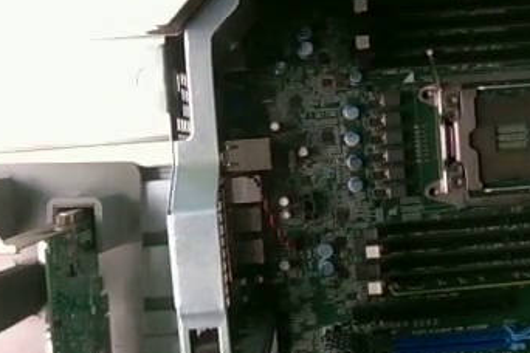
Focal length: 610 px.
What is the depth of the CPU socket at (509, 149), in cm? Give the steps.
Real size ≈ 7.6 cm
Edges: (504, 72), (514, 203)
Size in pixels = √((514 - 504)² + (203 - 72)²) = 131 px
Distance = focal length · real size / size in pixels = 610 · 7.6 / 131 = 35.4 cm
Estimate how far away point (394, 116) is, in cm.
34.4
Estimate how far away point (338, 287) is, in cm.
35.3
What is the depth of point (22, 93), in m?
0.368
